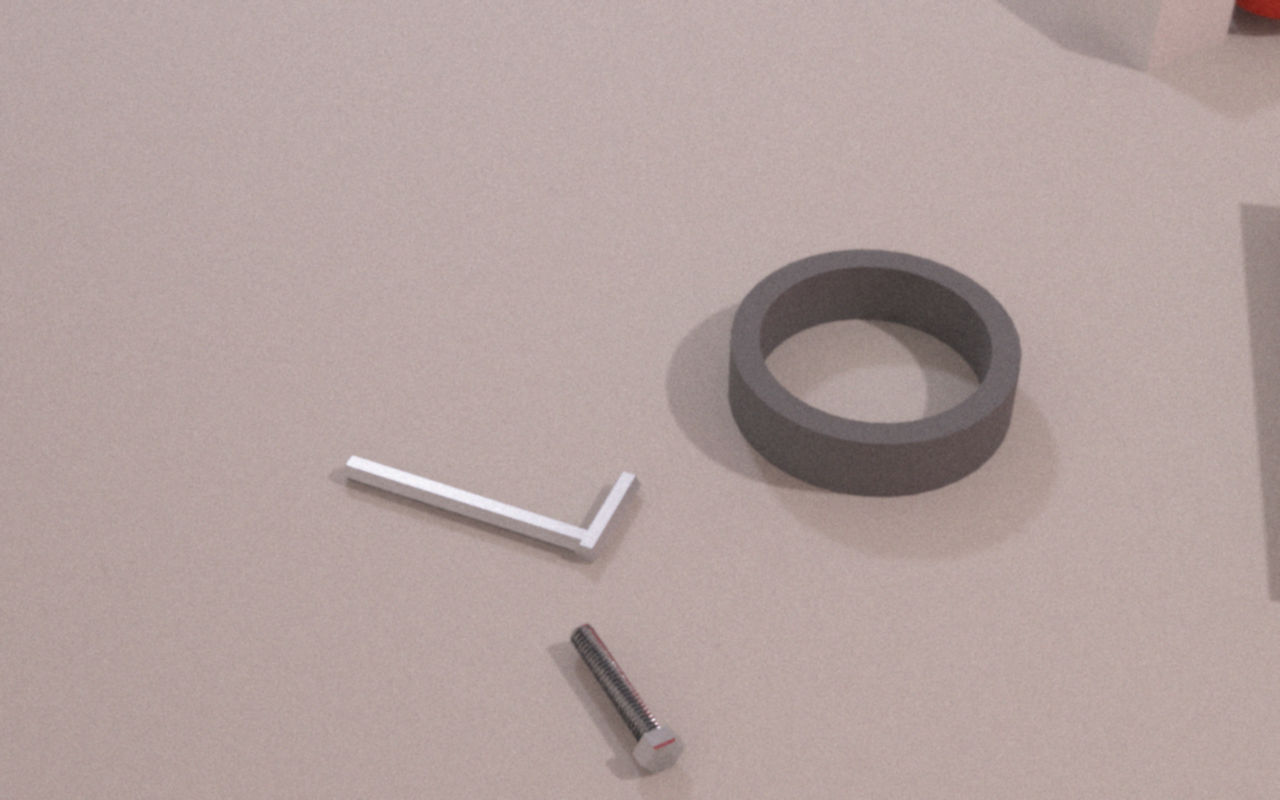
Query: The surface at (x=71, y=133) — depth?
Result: 78.9 cm
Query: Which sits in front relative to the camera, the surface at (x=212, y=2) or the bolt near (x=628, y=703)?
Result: The bolt near (x=628, y=703)
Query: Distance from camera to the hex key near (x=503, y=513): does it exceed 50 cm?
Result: Yes
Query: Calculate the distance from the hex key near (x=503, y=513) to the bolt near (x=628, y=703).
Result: 8.5 cm
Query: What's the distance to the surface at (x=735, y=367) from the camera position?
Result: 66.1 cm
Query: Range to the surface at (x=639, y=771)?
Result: 57.4 cm
